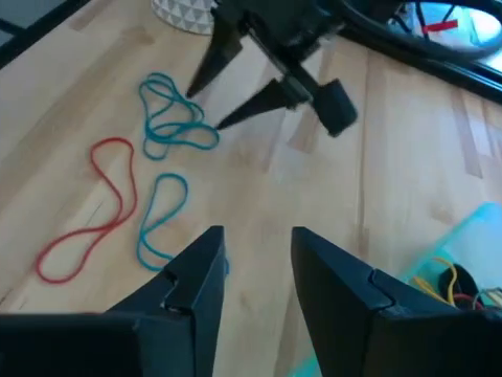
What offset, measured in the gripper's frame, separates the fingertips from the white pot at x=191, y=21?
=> 2.5 inches to the left; 3.9 inches up; 14.5 inches forward.
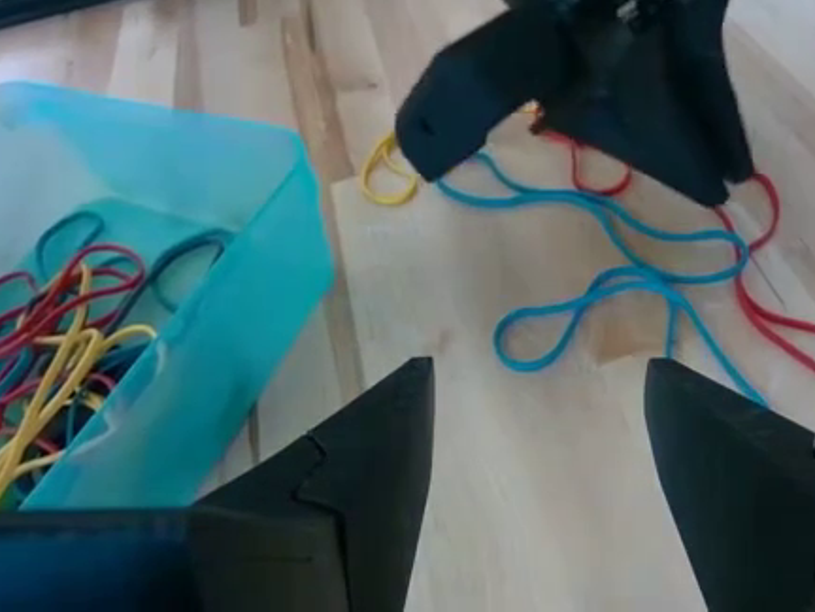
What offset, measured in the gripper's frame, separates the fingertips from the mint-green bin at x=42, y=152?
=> 9.2 inches to the left; 0.4 inches up; 8.3 inches forward.
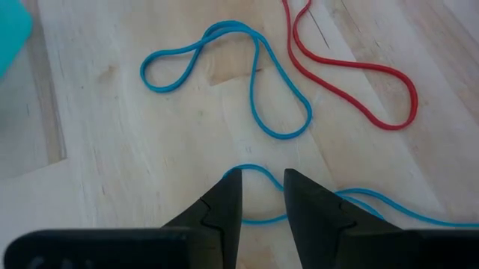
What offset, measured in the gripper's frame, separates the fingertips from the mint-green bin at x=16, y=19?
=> 5.7 inches to the left; 2.9 inches up; 2.4 inches forward.
